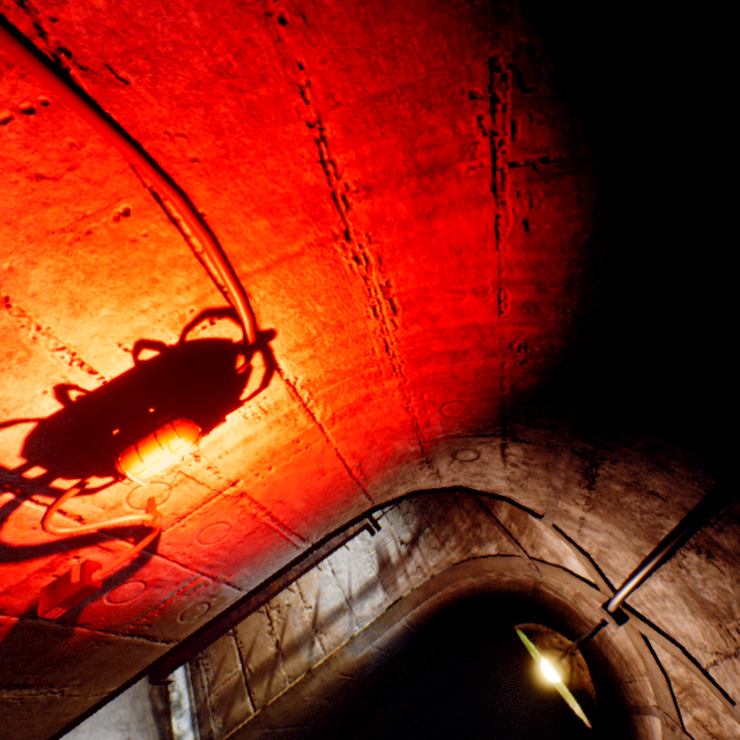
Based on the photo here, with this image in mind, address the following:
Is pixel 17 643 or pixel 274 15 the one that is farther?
pixel 17 643

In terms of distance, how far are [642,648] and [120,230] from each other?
295 cm

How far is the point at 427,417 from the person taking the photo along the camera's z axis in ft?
4.54

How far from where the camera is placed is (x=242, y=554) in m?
1.46

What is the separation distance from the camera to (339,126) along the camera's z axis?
69cm

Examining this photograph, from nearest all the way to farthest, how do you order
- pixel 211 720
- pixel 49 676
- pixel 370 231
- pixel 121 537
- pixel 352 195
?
pixel 352 195 < pixel 370 231 < pixel 121 537 < pixel 49 676 < pixel 211 720

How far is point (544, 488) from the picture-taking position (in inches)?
65.6

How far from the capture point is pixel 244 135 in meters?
0.67

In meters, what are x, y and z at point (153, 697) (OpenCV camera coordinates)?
(-1.70, 2.57, 2.91)

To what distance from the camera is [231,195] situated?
2.39ft

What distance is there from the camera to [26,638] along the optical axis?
3.73 ft

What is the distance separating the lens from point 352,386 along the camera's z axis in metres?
1.18

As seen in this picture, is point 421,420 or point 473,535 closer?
point 421,420

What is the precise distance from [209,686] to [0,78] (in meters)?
4.03

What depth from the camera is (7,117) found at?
1.82 ft

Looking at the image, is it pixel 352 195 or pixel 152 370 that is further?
pixel 152 370

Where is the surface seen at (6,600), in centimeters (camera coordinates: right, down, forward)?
(-101, 64, 103)

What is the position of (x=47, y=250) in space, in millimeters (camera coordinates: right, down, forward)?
(-576, -214, 662)

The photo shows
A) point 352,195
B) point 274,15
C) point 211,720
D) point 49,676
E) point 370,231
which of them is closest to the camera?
point 274,15

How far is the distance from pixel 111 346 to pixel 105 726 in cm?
315

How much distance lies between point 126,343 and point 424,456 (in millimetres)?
1164

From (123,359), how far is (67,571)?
72 cm

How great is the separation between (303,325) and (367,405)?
0.41 meters
